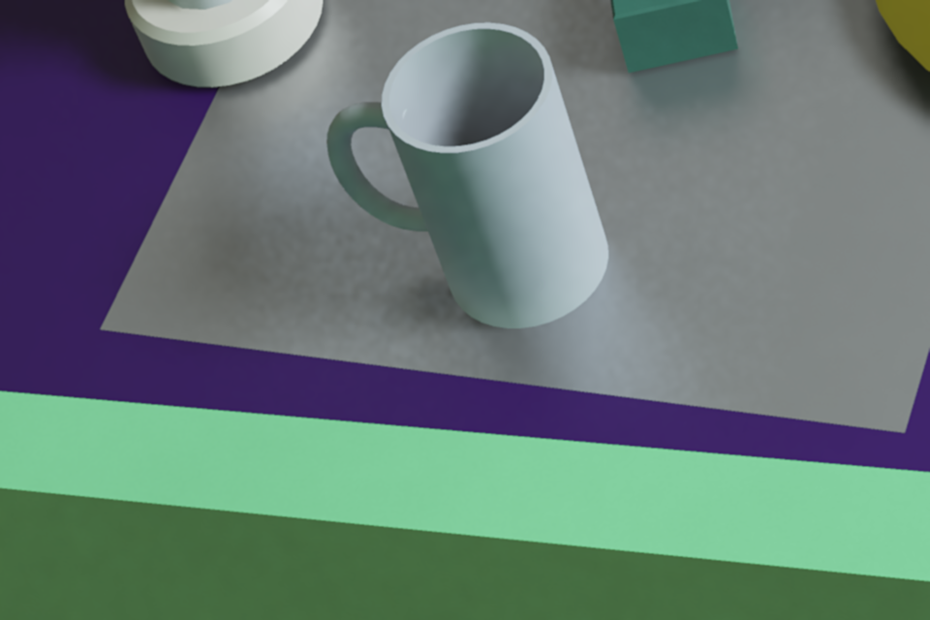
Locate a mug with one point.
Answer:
[491,192]

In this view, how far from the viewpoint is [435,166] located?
1.10m

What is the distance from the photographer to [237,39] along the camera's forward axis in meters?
1.27

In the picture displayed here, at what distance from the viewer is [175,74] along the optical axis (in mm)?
1296

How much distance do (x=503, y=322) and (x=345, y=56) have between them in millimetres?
185

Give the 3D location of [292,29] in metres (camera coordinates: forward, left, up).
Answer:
(1.286, 0.077, 0.125)

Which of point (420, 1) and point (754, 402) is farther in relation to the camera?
point (420, 1)

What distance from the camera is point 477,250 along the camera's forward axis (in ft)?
3.72

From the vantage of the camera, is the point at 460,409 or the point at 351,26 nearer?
the point at 460,409

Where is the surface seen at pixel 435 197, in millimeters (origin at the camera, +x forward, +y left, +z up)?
(1115, 11, 43)

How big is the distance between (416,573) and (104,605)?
0.07 m

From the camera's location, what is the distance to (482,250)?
3.713 feet

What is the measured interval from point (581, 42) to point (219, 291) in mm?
193

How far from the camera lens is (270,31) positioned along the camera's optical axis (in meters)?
1.28

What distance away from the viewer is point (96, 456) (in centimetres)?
49.8

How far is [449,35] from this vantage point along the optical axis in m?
1.13

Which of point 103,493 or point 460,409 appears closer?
point 103,493

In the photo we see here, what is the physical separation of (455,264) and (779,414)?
0.468 feet
